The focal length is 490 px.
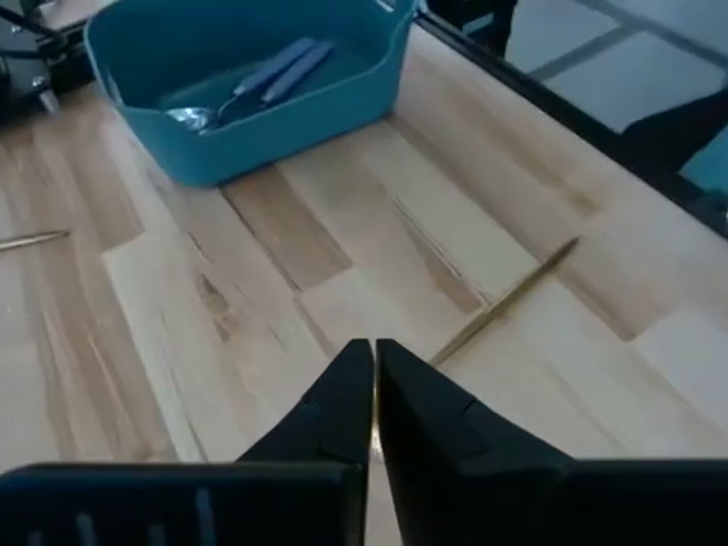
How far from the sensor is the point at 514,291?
274 millimetres

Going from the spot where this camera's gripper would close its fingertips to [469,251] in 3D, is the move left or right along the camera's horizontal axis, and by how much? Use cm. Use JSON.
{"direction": "right", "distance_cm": 5.8}

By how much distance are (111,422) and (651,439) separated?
0.853ft

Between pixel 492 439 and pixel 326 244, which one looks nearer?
pixel 492 439

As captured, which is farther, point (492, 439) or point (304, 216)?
point (304, 216)

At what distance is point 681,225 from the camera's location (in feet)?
0.957

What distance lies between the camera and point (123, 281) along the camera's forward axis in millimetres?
292

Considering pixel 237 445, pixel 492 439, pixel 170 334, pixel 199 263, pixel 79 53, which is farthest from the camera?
pixel 79 53

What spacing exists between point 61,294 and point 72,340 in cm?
3.6

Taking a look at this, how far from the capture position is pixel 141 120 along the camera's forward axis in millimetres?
273

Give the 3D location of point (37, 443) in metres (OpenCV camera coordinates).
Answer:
(-0.168, 0.088, 0.239)

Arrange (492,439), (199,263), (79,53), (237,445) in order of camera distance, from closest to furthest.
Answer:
(492,439)
(237,445)
(199,263)
(79,53)

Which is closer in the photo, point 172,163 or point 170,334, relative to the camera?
point 170,334

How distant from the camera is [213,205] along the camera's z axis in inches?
12.66

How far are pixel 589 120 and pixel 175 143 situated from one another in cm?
27.1

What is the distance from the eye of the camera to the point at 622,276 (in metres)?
0.276

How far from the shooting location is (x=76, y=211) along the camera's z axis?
0.327m

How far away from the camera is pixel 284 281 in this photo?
28.5cm

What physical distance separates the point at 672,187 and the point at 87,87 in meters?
0.448

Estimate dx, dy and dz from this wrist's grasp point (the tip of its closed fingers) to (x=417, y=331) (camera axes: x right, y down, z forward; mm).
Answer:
(25, 11, 154)

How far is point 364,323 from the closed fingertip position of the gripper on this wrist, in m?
0.158

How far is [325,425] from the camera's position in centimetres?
6.5

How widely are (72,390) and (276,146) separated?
19.0cm

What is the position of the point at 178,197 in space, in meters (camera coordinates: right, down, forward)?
(-0.127, -0.051, 0.328)

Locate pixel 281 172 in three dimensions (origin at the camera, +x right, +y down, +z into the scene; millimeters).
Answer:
(-57, -69, 335)

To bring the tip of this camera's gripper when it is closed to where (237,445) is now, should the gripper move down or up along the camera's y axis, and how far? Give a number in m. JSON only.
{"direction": "down", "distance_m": 0.064}

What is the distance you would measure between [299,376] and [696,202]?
0.814ft
